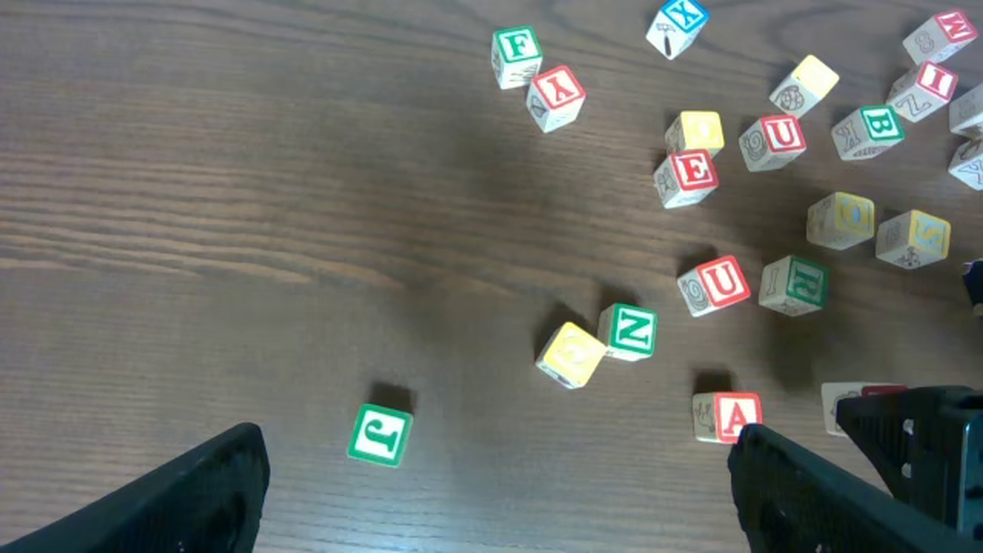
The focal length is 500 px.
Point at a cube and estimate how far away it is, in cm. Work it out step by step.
Pixel: (380, 435)
Endpoints: (373, 463), (387, 409)
Size in pixels = √((387 − 373)² + (463 − 409)²) = 56 px
Real size ≈ 3.0 cm
Depth = focal length × real size ÷ size in pixels = 500 × 3.0 ÷ 56 = 26.8 cm
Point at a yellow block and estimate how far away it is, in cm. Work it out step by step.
Pixel: (814, 74)
Endpoints: (800, 62), (831, 88)
Size in pixels = √((831 − 800)² + (88 − 62)²) = 40 px
Real size ≈ 3.1 cm
Depth = focal length × real size ÷ size in pixels = 500 × 3.1 ÷ 40 = 38.8 cm
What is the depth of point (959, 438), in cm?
19.2
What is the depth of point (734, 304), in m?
0.359
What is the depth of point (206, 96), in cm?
36.5
